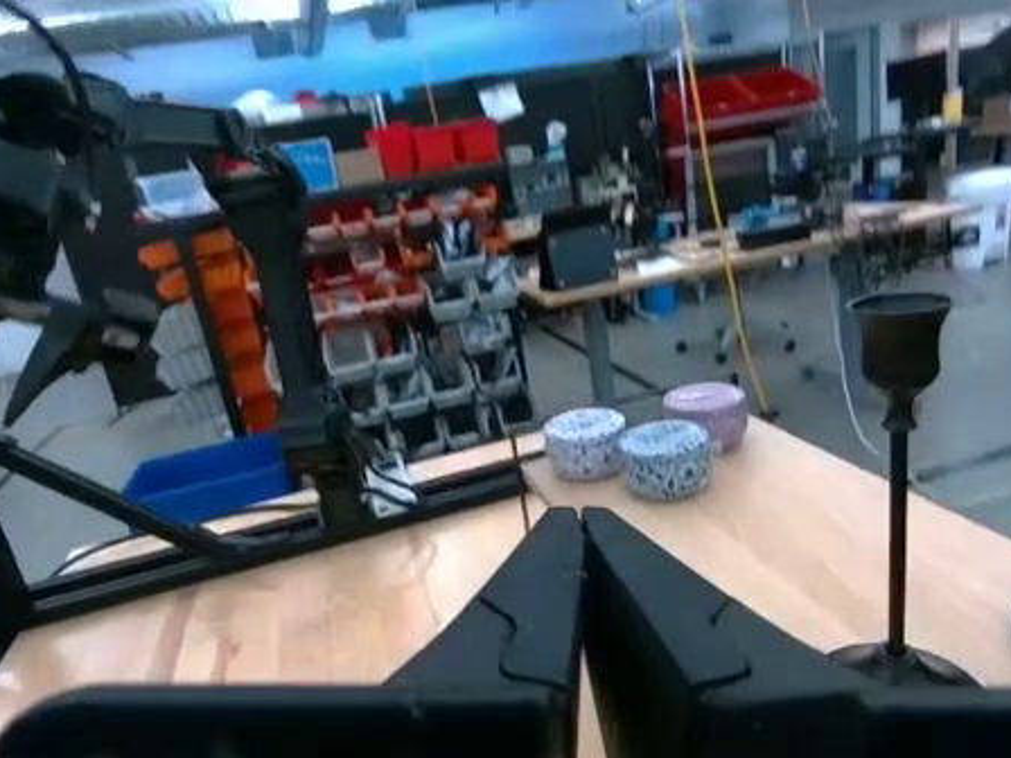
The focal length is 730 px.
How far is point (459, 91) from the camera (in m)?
5.12
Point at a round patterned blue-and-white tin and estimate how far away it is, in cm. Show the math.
Position in the image: (666, 443)
Edge pixels: (623, 460), (709, 460)
Size in the image = 709 - 623 = 86 px
Physical size ≈ 5.7 cm
Depth = focal length × physical size / size in the image = 730 × 5.7 / 86 = 48.4 cm
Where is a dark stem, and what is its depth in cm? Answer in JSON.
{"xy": [897, 436], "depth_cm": 25.1}
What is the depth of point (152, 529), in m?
0.79
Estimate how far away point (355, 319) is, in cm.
243.7
